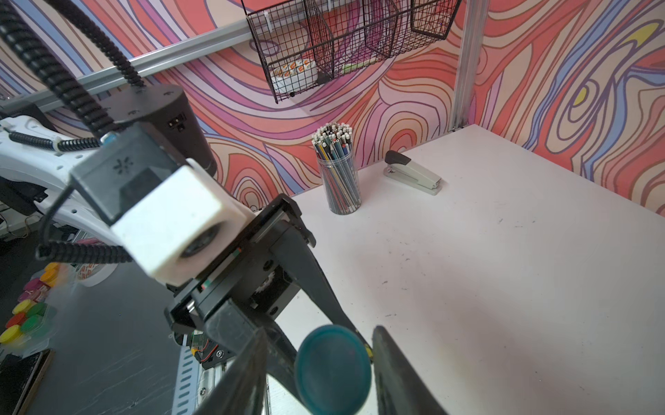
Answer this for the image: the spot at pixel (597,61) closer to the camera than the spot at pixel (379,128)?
yes
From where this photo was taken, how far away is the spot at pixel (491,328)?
That's 13.4 inches.
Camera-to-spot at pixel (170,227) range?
It's about 3.0 inches away.
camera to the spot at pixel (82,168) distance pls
The camera is 2.9 inches from the spot at pixel (82,168).
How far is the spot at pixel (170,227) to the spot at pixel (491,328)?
Estimated: 16.9 inches.
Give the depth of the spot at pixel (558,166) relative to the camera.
Its depth is about 20.1 inches.
